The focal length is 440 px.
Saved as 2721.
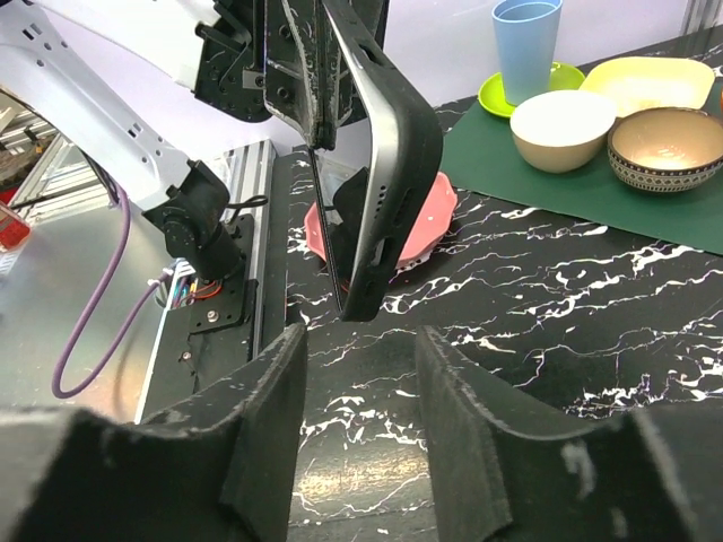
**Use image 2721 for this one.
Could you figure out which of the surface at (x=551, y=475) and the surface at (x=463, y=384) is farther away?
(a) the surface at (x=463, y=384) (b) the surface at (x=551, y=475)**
a

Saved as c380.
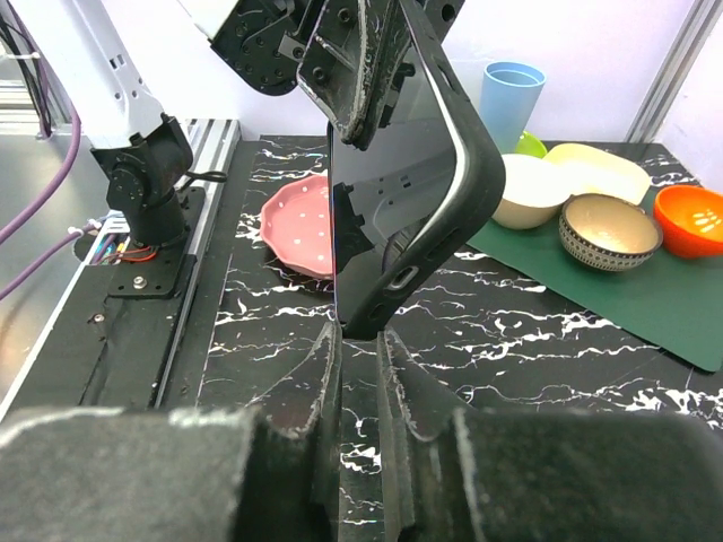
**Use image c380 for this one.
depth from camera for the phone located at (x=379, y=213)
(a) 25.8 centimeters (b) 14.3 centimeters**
b

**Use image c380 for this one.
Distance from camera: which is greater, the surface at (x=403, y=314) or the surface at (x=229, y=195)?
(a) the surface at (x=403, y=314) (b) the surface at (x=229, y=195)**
b

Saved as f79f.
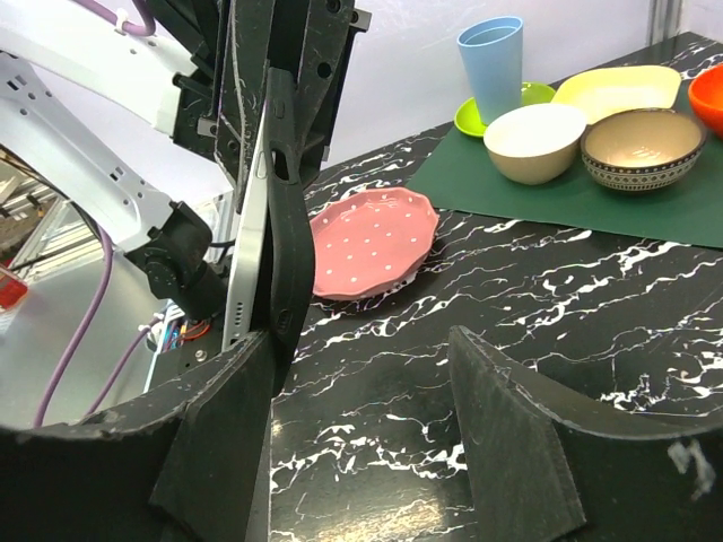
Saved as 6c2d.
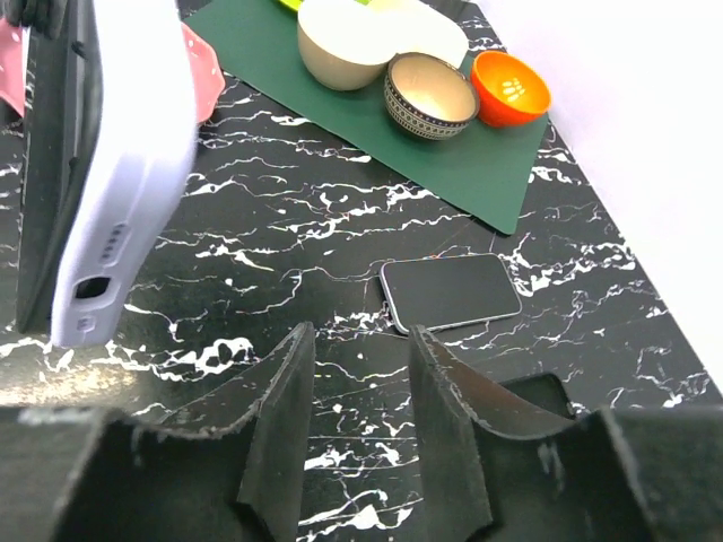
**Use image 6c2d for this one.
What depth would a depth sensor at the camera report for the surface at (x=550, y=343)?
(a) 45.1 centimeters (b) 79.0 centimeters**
a

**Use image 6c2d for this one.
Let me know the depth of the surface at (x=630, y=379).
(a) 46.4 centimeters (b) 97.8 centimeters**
a

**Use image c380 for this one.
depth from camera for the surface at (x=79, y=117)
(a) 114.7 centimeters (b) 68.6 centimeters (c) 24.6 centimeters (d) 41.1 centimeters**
d

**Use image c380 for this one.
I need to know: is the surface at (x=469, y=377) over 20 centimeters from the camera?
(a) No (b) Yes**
b

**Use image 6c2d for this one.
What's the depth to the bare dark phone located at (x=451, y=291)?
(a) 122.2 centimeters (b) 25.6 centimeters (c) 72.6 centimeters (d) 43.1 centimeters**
d

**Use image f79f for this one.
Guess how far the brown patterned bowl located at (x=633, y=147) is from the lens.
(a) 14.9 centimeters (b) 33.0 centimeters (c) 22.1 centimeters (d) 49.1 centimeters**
d

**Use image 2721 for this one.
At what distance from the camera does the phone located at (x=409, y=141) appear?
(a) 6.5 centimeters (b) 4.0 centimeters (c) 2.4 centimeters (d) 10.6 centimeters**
d

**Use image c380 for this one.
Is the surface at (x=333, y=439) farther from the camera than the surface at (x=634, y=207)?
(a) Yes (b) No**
b

